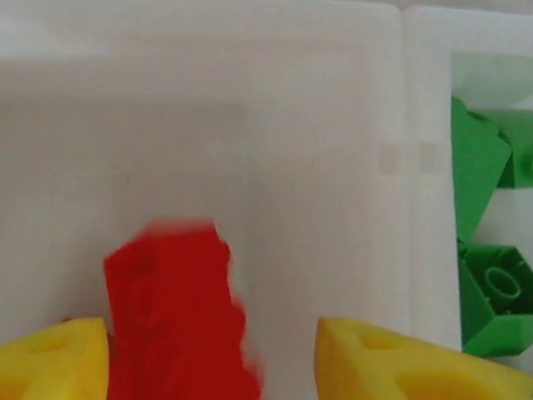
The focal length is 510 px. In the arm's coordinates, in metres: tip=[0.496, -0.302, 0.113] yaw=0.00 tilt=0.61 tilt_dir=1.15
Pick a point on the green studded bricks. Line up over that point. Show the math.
Green studded bricks: at (505, 294)
Where the gripper would land: (141, 281)
Offset right in the image: about 0.127 m
Offset up in the image: about -0.008 m
Image right, in the arm's axes = (cos(yaw), sin(yaw)) = (cos(0.00), sin(0.00)) = (1.000, 0.000)
Image up, in the arm's axes = (-sin(yaw), cos(yaw)) = (0.000, 1.000)
Move = offset right * image right + offset up * image up = 0.127 * (1.000, 0.000) + (-0.008) * (0.000, 1.000) = (0.127, -0.008) m
New position = tip + move = (0.496, -0.302) + (0.127, -0.008) = (0.623, -0.310) m
Distance to move = sqrt(0.127^2 + (-0.008)^2) = 0.127 m
Lined up already (within 0.02 m)? 0.127 >= 0.02, so no
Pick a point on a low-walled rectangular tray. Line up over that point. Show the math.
Low-walled rectangular tray: at (388, 22)
Where the gripper would land: (141, 281)
Offset right in the image: about 0.043 m
Offset up in the image: about 0.066 m
Image right, in the arm's axes = (cos(yaw), sin(yaw)) = (cos(0.00), sin(0.00)) = (1.000, 0.000)
Image up, in the arm's axes = (-sin(yaw), cos(yaw)) = (0.000, 1.000)
Move = offset right * image right + offset up * image up = 0.043 * (1.000, 0.000) + 0.066 * (0.000, 1.000) = (0.043, 0.066) m
New position = tip + move = (0.496, -0.302) + (0.043, 0.066) = (0.539, -0.236) m
Distance to move = sqrt(0.043^2 + 0.066^2) = 0.079 m
Lined up already (within 0.02 m)? 0.079 >= 0.02, so no
